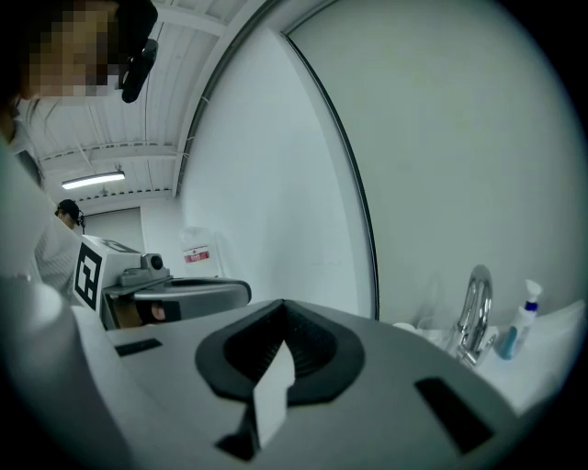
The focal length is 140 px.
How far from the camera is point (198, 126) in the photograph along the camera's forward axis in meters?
1.327

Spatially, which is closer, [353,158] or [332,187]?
[332,187]

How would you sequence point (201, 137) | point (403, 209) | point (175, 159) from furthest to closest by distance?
point (175, 159) > point (201, 137) > point (403, 209)

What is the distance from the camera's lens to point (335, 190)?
359 mm

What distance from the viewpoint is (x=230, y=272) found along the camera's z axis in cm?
100.0

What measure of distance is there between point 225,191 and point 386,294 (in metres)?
1.027

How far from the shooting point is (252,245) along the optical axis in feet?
2.317

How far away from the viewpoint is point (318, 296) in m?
0.453

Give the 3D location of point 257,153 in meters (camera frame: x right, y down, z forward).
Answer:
(-0.151, -0.365, 0.573)

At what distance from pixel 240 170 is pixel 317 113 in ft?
1.627

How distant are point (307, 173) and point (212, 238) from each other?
1.042 m

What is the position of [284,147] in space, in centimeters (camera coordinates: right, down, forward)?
(-2.4, -31.8, 46.3)

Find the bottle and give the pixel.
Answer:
[521, 319]

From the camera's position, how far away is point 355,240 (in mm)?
379

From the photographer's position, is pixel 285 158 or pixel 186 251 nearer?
pixel 285 158

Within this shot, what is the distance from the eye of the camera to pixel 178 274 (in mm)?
2885

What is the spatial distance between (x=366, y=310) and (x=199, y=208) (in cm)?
175.6

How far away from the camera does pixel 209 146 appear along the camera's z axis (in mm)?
1034
